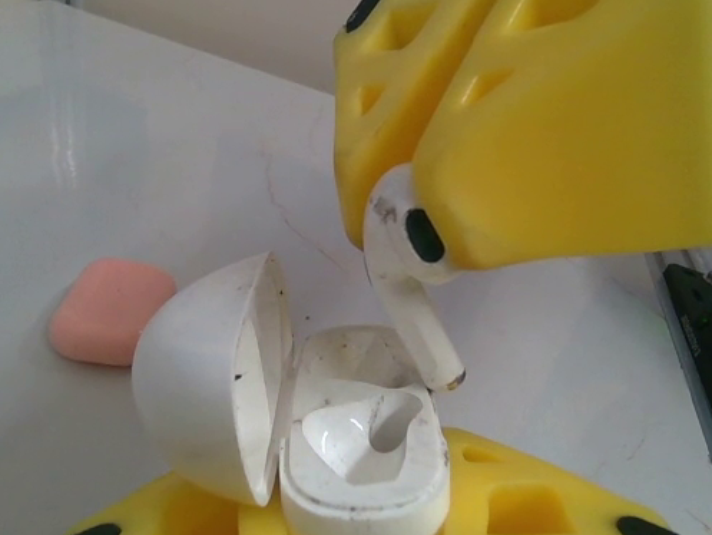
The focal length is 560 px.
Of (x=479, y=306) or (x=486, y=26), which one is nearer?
(x=486, y=26)

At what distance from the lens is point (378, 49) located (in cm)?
8.8

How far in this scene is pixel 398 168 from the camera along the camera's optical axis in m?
0.07

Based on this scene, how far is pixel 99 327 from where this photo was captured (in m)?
0.23

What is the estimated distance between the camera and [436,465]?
0.215 ft

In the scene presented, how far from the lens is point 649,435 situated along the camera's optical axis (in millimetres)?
292

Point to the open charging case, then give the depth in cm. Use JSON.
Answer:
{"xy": [364, 491], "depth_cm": 6.2}

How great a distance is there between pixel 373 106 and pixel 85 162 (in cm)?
35.6

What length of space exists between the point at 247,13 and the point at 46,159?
0.38 meters

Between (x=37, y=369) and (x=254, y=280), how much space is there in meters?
0.20

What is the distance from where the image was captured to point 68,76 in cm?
48.7

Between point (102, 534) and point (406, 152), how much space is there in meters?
0.06

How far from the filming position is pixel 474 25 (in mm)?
79

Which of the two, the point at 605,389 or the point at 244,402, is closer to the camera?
the point at 244,402

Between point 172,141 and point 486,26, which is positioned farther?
point 172,141

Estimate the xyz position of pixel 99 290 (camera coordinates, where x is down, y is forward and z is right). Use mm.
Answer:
(10, 251, -114)

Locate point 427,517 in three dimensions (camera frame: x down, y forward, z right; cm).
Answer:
(2.7, 6.1, 0.8)

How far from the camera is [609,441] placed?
28.2cm
